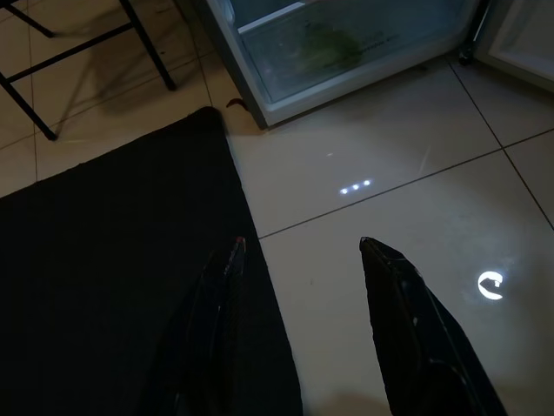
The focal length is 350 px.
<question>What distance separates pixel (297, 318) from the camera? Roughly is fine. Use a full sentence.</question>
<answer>The z-distance from the camera to pixel (297, 318) is 22 in.</answer>
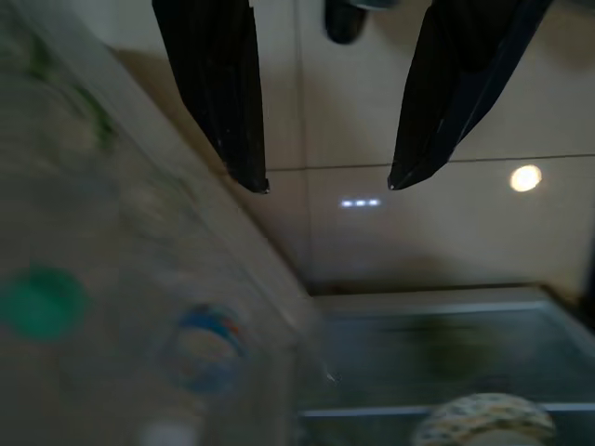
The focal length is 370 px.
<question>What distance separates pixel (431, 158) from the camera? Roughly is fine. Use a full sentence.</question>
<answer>The z-distance from the camera to pixel (431, 158) is 3 in.</answer>
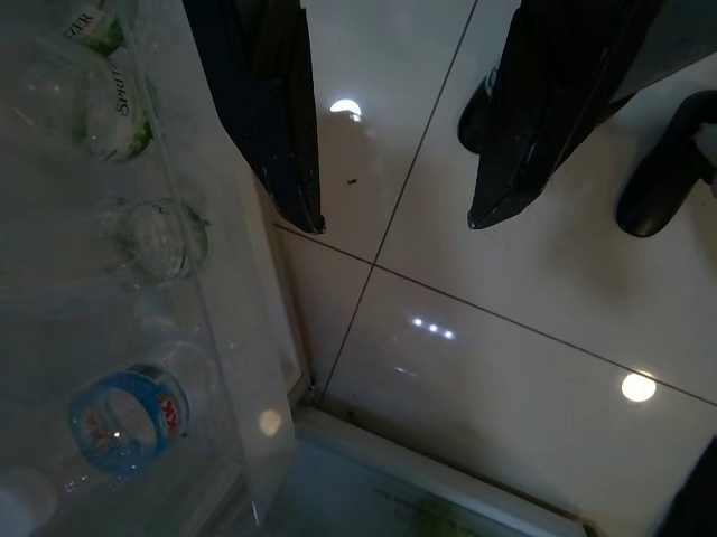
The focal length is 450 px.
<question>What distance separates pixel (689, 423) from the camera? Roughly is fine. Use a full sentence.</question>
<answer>The z-distance from the camera to pixel (689, 423) is 21 in.</answer>
